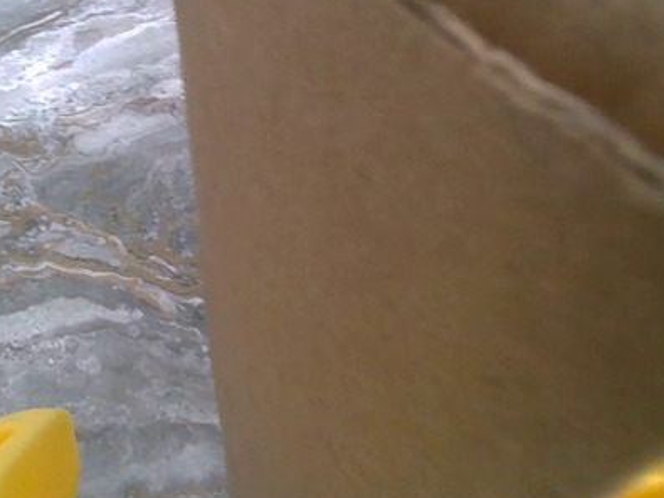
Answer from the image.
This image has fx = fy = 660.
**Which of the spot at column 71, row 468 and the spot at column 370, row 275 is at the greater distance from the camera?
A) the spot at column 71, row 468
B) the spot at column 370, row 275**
A)

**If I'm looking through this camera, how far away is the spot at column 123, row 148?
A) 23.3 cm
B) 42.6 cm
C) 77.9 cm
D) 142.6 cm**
A)

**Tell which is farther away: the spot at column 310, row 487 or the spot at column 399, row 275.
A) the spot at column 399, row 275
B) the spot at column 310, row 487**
B)

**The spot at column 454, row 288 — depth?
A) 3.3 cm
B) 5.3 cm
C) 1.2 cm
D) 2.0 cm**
B)

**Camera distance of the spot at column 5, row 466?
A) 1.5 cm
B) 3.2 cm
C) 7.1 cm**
C)

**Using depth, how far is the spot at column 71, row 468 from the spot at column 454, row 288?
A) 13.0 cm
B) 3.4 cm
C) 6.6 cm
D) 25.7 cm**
C)

